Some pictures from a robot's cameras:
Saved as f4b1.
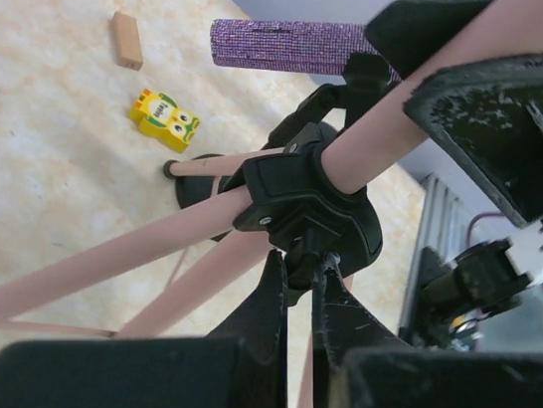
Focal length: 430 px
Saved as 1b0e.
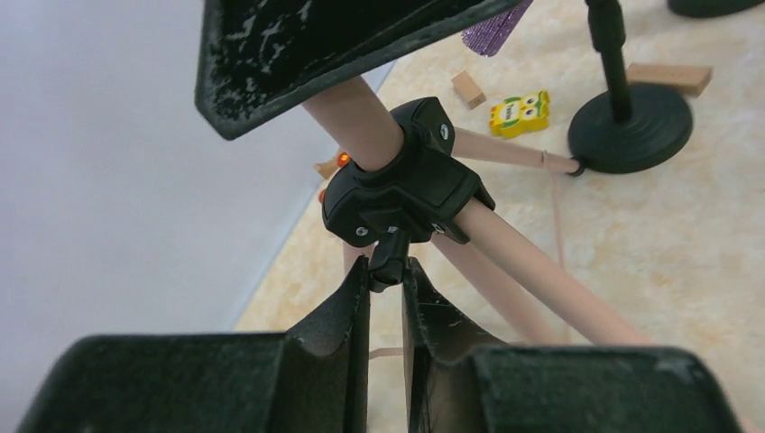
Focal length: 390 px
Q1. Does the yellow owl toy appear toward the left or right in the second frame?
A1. Right

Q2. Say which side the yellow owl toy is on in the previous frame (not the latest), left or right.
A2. Left

